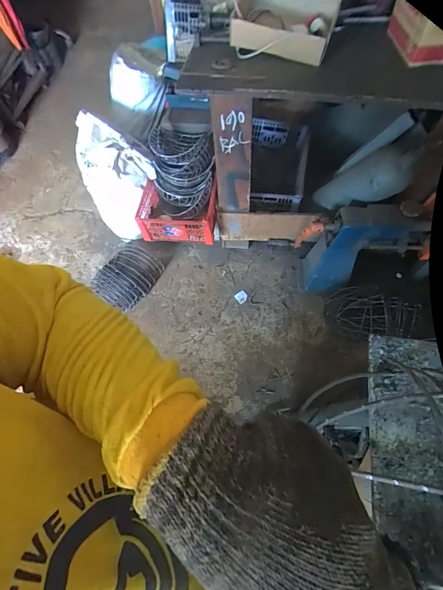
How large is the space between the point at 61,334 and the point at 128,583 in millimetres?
170

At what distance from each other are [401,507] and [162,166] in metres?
1.253

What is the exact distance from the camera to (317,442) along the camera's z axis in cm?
18.5

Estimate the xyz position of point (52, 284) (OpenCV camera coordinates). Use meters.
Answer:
(-0.138, -0.008, 0.254)

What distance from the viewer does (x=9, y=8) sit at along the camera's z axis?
4.896 feet

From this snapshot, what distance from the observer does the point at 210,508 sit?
15.3 cm

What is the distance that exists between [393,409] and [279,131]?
1423 mm

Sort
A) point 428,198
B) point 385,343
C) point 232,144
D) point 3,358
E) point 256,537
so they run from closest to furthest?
point 256,537 → point 3,358 → point 385,343 → point 232,144 → point 428,198

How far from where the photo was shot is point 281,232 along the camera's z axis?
1315mm

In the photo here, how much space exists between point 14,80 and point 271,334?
203.8cm

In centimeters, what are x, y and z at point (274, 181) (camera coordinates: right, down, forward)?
(24.0, -51.2, 140.3)

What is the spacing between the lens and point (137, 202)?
139.0cm

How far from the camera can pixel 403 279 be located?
1352mm

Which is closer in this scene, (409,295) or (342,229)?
(342,229)

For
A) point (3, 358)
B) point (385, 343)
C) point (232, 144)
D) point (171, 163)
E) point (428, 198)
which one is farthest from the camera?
point (171, 163)

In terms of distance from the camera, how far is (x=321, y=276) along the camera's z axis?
1279mm

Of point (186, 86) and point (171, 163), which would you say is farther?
point (171, 163)

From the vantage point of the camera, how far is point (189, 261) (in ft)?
4.862

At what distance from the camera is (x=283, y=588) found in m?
0.141

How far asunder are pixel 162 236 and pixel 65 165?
34.49 inches

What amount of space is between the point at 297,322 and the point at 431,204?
64.3 cm

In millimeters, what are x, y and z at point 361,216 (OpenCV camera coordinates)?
(463, -261, 1030)

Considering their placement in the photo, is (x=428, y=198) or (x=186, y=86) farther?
(x=428, y=198)
